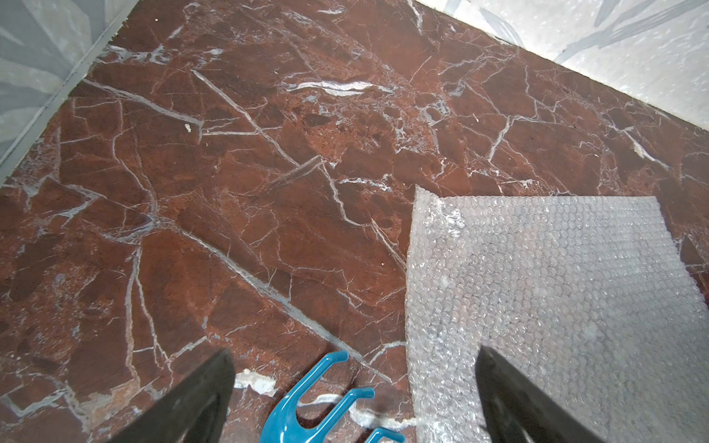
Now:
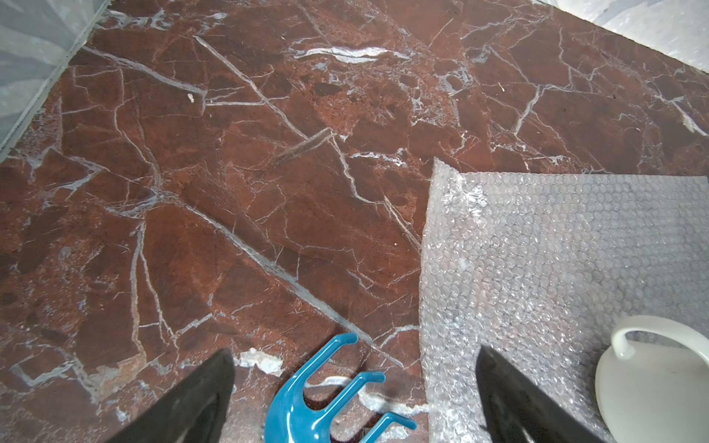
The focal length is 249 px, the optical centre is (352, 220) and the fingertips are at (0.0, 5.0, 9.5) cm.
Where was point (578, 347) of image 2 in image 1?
[551, 356]
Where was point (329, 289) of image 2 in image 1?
[321, 308]
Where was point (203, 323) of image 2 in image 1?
[198, 346]
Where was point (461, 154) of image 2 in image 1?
[441, 179]
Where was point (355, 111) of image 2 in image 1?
[343, 140]
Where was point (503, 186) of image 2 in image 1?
[479, 209]
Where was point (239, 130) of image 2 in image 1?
[234, 158]
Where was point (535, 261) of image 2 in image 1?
[510, 277]
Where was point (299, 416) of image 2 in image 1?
[292, 435]
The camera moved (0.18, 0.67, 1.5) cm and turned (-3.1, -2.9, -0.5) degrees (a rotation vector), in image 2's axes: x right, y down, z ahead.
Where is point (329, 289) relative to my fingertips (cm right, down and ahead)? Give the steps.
Same point in image 1: (321, 308)
Lens distortion: small
With the camera's turn undone = (321, 308) rotated by (3.1, 2.9, 0.5) degrees = (333, 293)
Parallax in x = 333 - 329 = 4 px, too small to triangulate
Depth by eye: about 20.2 cm
Right of the camera: about -1.9 cm
Down from the camera: about 5.2 cm
Offset = (right, down, depth) - fingertips = (-1.9, 5.2, 20.2) - (0.0, 5.0, 9.5) = (-1.9, 0.2, 10.7) cm
Between the fingers? no
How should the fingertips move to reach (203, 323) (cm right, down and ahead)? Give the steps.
Same point in image 1: (198, 346)
Lens distortion: small
With the camera's turn undone = (198, 346) rotated by (3.1, 2.9, 0.5) degrees = (217, 325)
Parallax in x = 217 - 203 = 14 px
Pixels from centre = 217 - 352 = -135 px
Depth = (focal length * move right - pixels from centre * move ahead) / parallax = (249 * 0.18 - (-135) * 1.5) / 14 = (44.82 - (-202.5)) / 14 = 247.32 / 14 = 17.7 cm
Right of the camera: about -10.7 cm
Down from the camera: about 6.8 cm
Offset = (right, down, depth) - fingertips = (-10.7, 6.8, 17.7) - (0.0, 5.0, 9.5) = (-10.7, 1.8, 8.2) cm
Between the fingers? no
